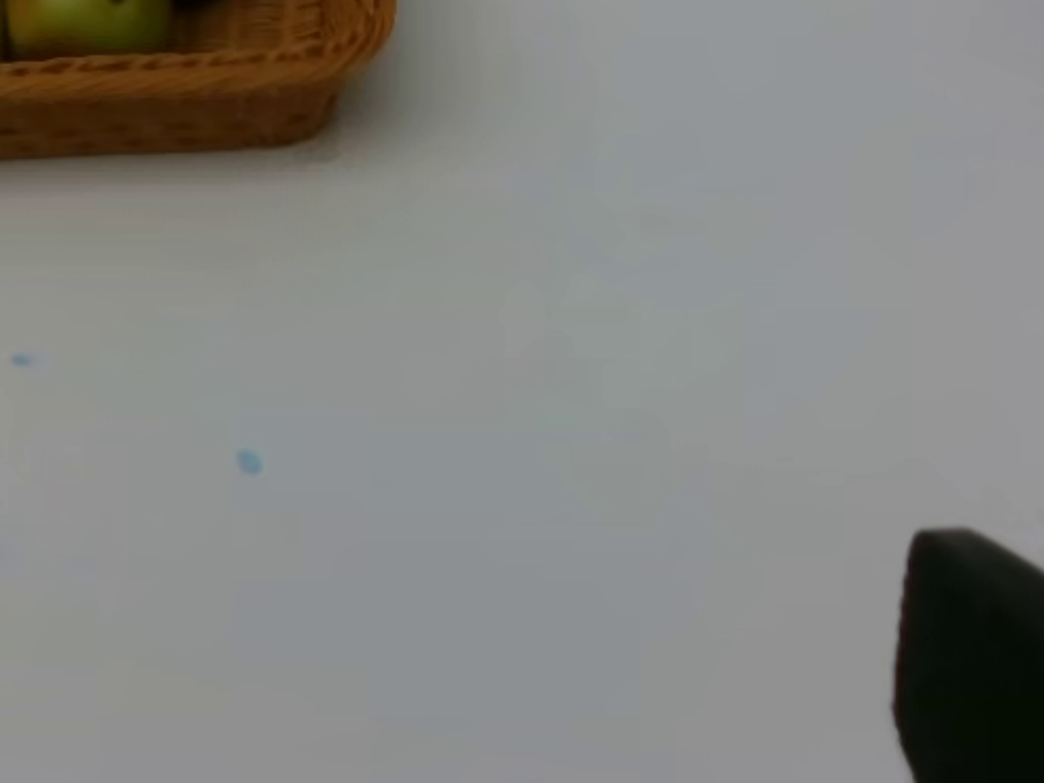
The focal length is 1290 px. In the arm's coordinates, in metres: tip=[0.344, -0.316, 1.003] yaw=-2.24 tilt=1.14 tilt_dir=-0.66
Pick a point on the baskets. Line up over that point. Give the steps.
Baskets: pixel (51, 105)
Going straight down, the gripper lands: below the picture
Error right in the picture ≈ -0.122 m
Error up in the picture ≈ 0.342 m
Picture right, in the arm's axes = (cos(yaw), sin(yaw)) = (cos(-2.24), sin(-2.24)) = (-0.620, -0.784)
Picture up, in the arm's axes = (-sin(yaw), cos(yaw)) = (0.784, -0.620)
Move = error right × picture right + error up × picture up = -0.122 × (-0.620, -0.784) + 0.342 × (0.784, -0.620) = (0.344, -0.116) m
New position = tip + move = (0.344, -0.316) + (0.344, -0.116) = (0.688, -0.432) m
Distance to move = √(0.344² + (-0.116)²) = 0.363 m
Lined up before the move (within 0.02 m)? 0.363 ≥ 0.02, so no
